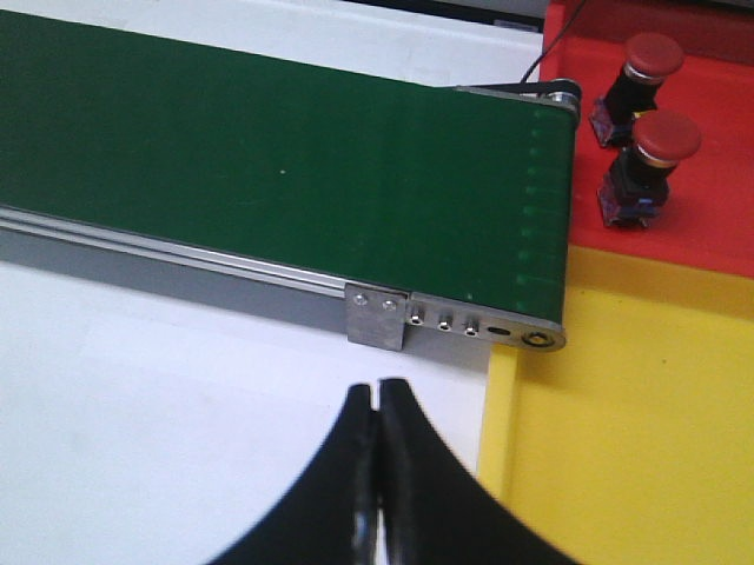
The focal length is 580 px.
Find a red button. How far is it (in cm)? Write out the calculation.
Pixel: (653, 53)
Endpoints: (627, 55), (683, 55)
Apparent size = 683 - 627 = 56 px
Real size: about 3.6 cm
Depth = focal length * real size / apparent size = 580 * 3.6 / 56 = 37.3 cm
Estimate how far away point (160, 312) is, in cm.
36.3
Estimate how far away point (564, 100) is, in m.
0.366
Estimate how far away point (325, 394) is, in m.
0.338
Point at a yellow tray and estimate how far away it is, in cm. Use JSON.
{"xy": [619, 434], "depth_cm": 32.6}
